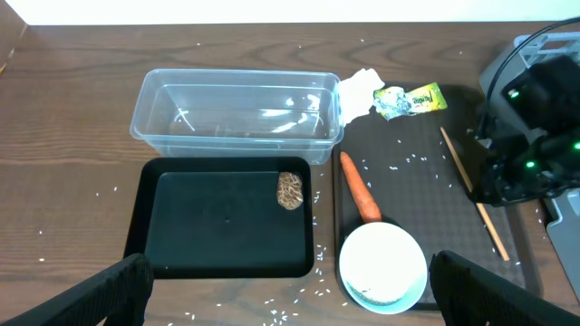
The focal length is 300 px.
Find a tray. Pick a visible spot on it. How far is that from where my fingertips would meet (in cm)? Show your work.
Where the fingertips would meet: pixel (289, 267), depth ~ 9.5 cm
Tray: pixel (214, 230), depth ~ 46.7 cm
Forward = object depth - fingertip depth = 46.7 - 9.5 = 37.2 cm
Right of the fingertips ~ -12.3 cm
Down from the fingertips ~ 7.3 cm
Total distance = sqrt(forward**2 + right**2 + down**2) = sqrt(37.2**2 + (-12.3)**2 + 7.3**2) = 39.9 cm
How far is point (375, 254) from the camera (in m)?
0.437
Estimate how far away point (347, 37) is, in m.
0.654
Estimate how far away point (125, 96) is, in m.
0.583
